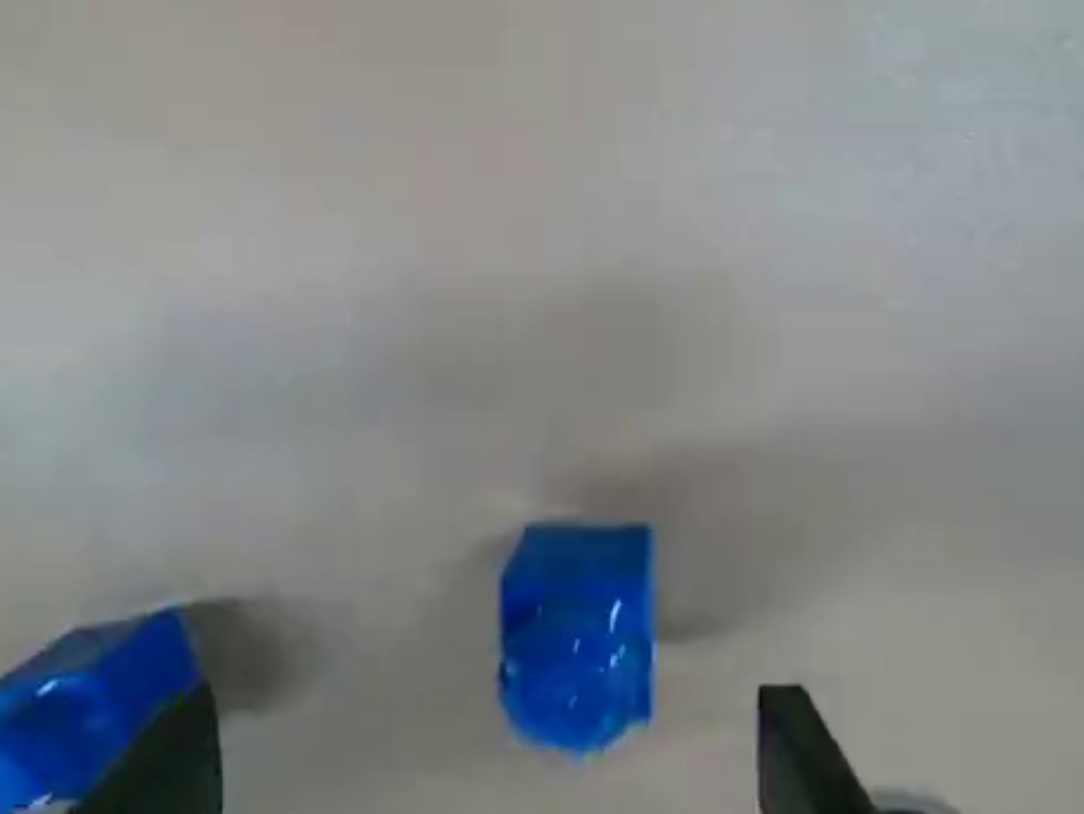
Measure the width of the outer blue block at (576,632) from the image. Answer in a sentence.
Side to side, the width of the outer blue block at (576,632) is about 3.2 cm.
How far do you reckon the outer blue block at (576,632) is from the inner blue block at (72,713)? Answer in a sentence.
The straight-line distance between the outer blue block at (576,632) and the inner blue block at (72,713) is 11.5 cm.
